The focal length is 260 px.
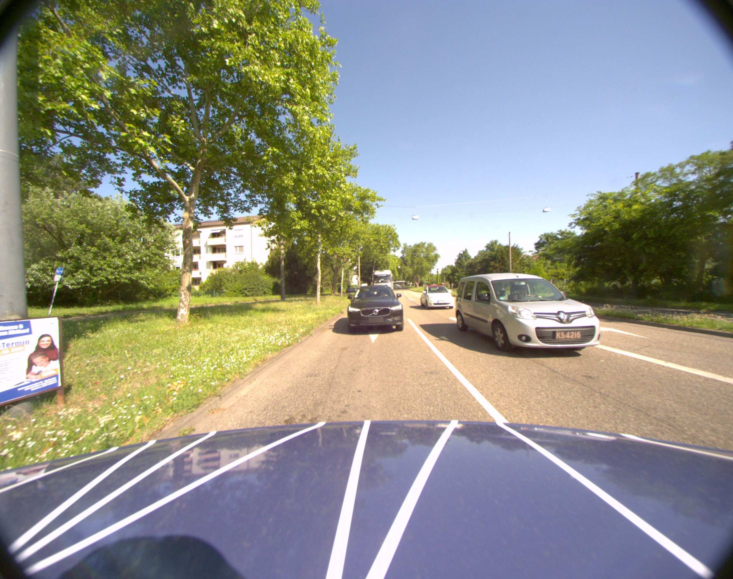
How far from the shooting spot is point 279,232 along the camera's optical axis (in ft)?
53.1

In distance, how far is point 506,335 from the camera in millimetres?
5509

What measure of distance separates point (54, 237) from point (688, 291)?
137 ft

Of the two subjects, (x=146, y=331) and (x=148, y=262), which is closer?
(x=146, y=331)

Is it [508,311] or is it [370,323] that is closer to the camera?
[508,311]

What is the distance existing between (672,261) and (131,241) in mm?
37843

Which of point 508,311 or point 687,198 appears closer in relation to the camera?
point 508,311

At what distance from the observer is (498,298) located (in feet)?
27.7

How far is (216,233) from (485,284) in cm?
5082

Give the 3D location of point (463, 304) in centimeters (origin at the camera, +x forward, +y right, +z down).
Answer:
(799, 298, 39)

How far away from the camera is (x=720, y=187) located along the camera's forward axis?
43.1 ft

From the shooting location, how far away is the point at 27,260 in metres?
17.6

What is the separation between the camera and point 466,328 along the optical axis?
7774 mm

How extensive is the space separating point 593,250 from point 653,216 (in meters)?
3.80

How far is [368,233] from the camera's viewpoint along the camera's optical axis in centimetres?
3456

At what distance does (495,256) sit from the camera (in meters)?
54.8

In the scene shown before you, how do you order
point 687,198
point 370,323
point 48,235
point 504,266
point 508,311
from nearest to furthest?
point 508,311 → point 370,323 → point 687,198 → point 48,235 → point 504,266

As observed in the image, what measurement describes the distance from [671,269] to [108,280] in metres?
40.1

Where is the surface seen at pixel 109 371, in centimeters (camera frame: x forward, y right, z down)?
(519, -521, 159)

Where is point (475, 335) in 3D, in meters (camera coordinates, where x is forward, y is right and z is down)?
(7.20, 3.01, 1.20)

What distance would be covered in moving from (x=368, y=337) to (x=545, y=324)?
5.09 meters

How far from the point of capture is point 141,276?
68.0 ft

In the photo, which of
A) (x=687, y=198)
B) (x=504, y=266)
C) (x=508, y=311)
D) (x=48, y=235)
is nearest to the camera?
(x=508, y=311)
